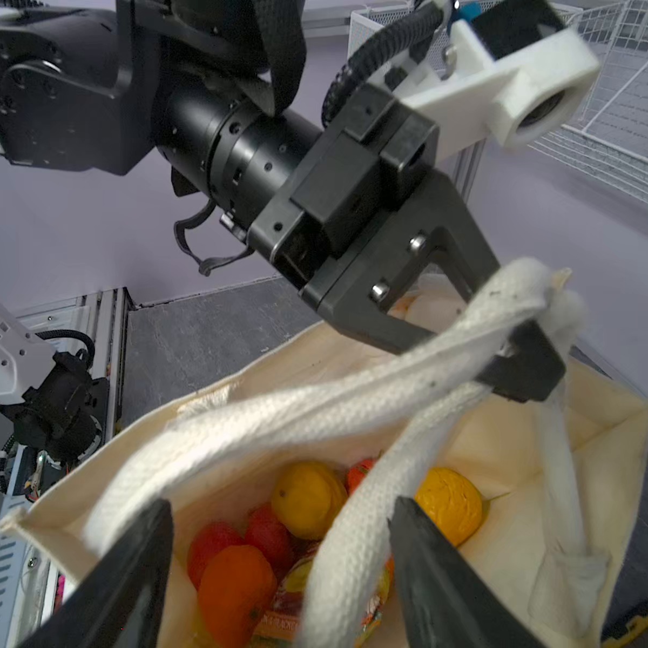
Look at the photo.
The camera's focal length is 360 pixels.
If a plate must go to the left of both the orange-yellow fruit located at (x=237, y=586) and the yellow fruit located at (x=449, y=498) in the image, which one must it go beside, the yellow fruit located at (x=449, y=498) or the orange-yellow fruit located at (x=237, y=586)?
the orange-yellow fruit
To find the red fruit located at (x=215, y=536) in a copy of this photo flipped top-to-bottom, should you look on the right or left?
left
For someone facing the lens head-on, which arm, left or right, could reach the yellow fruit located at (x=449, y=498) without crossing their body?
left
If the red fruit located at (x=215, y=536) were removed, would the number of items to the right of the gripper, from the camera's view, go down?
no
